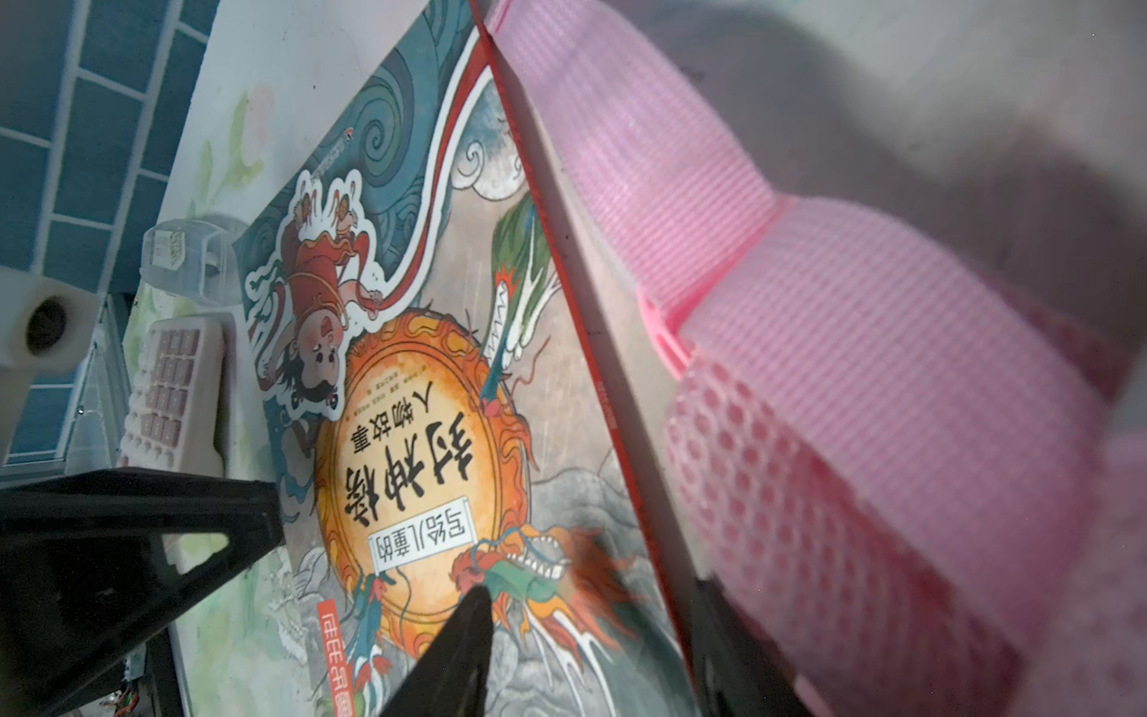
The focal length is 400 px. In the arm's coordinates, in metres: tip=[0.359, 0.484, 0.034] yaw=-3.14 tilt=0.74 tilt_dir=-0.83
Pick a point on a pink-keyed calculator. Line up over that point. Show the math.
Pink-keyed calculator: pixel (174, 398)
Spot straight below the gripper: (607, 582)
Offset right in the picture: about -0.278 m
Offset up in the picture: about 0.045 m
Picture right, in the arm's axes = (cos(yaw), sin(yaw)) = (cos(-3.14), sin(-3.14)) = (-1.000, -0.002)
Picture up, in the arm's axes = (-sin(yaw), cos(yaw)) = (0.002, -1.000)
Move = offset right * picture right + offset up * picture up = -0.278 * (-1.000, -0.002) + 0.045 * (0.002, -1.000) = (0.278, -0.044) m
Target = tip + move = (0.359, 0.484) + (0.278, -0.044) = (0.637, 0.440) m
Distance to move = sqrt(0.278^2 + (-0.044)^2) = 0.281 m
Already lined up (within 0.02 m)? 0.281 >= 0.02, so no
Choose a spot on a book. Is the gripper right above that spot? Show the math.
Book: pixel (404, 404)
Spot straight below the gripper: (607, 582)
Offset right in the picture: about -0.083 m
Offset up in the picture: about 0.043 m
Picture right, in the arm's axes = (cos(yaw), sin(yaw)) = (cos(-3.14), sin(-3.14)) = (-1.000, -0.002)
Picture up, in the arm's axes = (-sin(yaw), cos(yaw)) = (0.002, -1.000)
Move = offset right * picture right + offset up * picture up = -0.083 * (-1.000, -0.002) + 0.043 * (0.002, -1.000) = (0.083, -0.043) m
Target = tip + move = (0.359, 0.484) + (0.083, -0.043) = (0.442, 0.441) m
Distance to move = sqrt(0.083^2 + (-0.043)^2) = 0.093 m
Lined up (within 0.02 m)? 0.093 >= 0.02, so no
